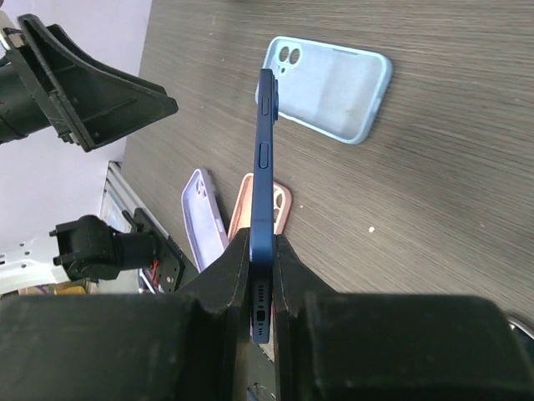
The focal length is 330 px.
Measure the width of the light blue case at (332, 85) from the image. (Unit: inches) Reply in plain English. Around 3.0 inches, I'd say.
What's the straight distance from the light blue case at (332, 85) over to the phone at (262, 213) in inches? Reply in plain English. Roughly 9.1 inches in a straight line.
Camera distance of the phone at (262, 213) in inches? Reply in plain English. Somewhere near 4.4 inches.
